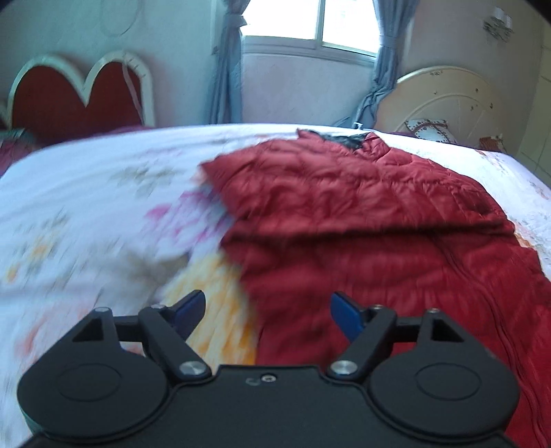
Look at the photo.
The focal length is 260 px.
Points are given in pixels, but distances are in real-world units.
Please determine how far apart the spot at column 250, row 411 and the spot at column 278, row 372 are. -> ~0.6 in
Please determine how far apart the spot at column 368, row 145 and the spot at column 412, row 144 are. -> ~10.5 in
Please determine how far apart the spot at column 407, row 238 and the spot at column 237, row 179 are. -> ~6.8 in
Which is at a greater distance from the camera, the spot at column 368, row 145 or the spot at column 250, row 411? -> the spot at column 368, row 145
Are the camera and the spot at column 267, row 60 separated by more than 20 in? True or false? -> true
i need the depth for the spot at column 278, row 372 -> ~2.4 in
